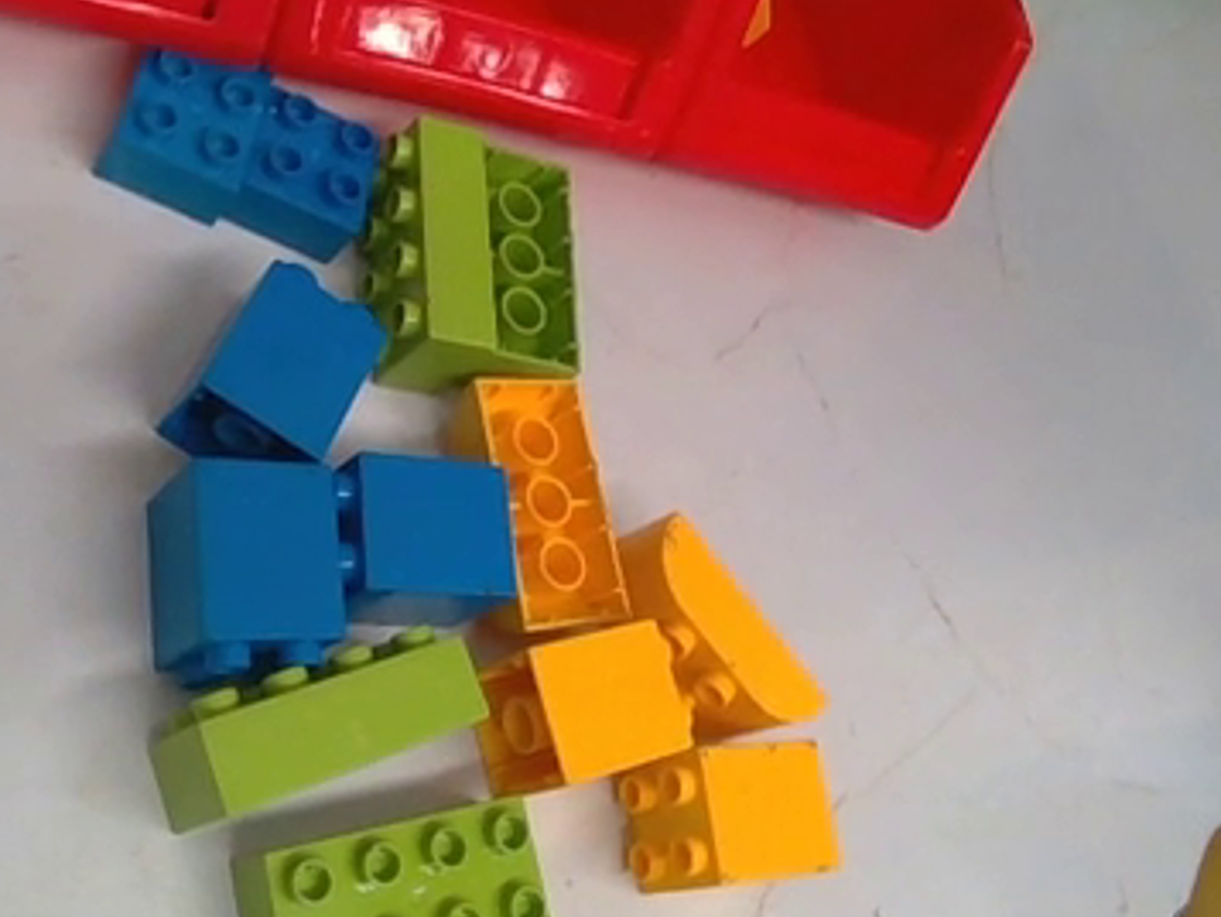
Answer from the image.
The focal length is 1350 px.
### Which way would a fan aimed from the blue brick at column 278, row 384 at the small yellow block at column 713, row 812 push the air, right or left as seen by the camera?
Right

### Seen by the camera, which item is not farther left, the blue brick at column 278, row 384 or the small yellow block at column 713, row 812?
The small yellow block

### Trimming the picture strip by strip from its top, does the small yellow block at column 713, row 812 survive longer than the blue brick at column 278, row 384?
Yes

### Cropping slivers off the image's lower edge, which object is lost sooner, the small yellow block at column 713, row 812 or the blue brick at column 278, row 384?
The small yellow block

